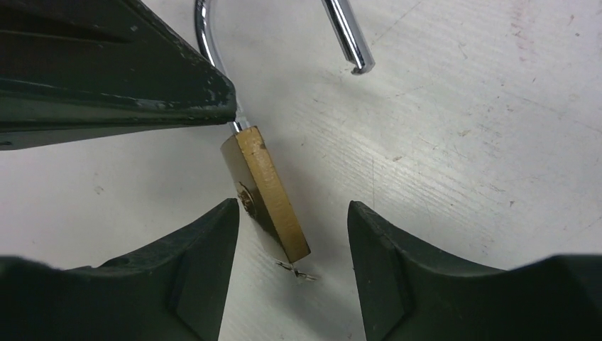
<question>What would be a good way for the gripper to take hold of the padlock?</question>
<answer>Pinch its body by opposite sides.</answer>
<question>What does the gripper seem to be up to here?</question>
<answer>It seems to be reaching down with open fingers to grasp the padlock.</answer>
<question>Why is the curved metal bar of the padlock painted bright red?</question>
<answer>The curved bar isn't red; it's shiny silver metal.</answer>
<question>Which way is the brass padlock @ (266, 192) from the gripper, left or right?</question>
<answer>Left</answer>
